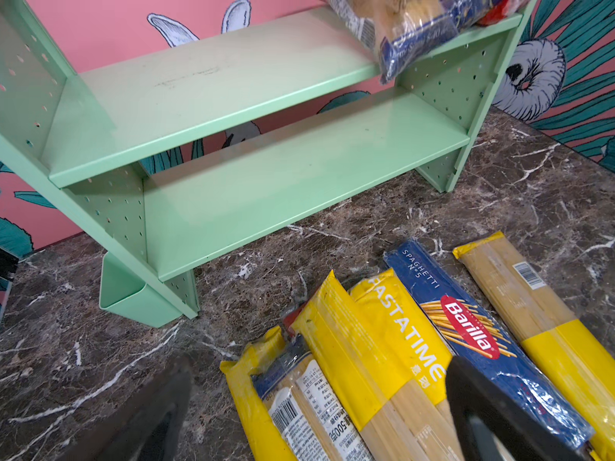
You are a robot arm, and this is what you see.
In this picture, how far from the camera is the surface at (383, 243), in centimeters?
45.3 centimeters, roughly.
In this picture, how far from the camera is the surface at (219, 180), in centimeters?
40.5 centimeters, roughly.
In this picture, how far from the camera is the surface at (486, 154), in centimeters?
54.5 centimeters, roughly.
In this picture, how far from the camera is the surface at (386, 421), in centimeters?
25.3 centimeters, roughly.
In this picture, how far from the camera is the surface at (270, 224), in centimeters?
34.5 centimeters, roughly.
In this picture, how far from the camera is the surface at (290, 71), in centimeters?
25.4 centimeters, roughly.
